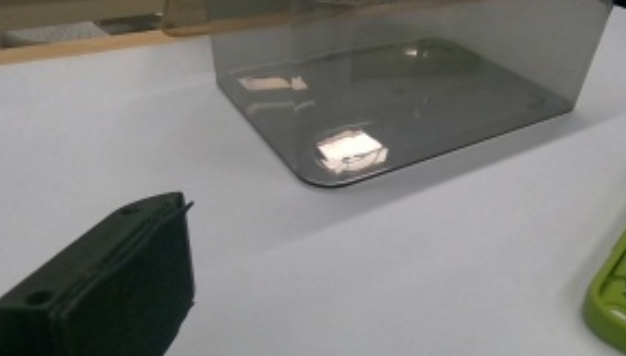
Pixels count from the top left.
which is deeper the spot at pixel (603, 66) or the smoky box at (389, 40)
spot at pixel (603, 66)
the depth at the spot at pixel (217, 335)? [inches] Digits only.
7.1
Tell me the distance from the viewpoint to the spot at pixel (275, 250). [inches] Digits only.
8.5
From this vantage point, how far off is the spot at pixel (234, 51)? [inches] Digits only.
11.4
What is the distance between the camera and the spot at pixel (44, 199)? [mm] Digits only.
246
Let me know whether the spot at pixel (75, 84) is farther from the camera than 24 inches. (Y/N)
N
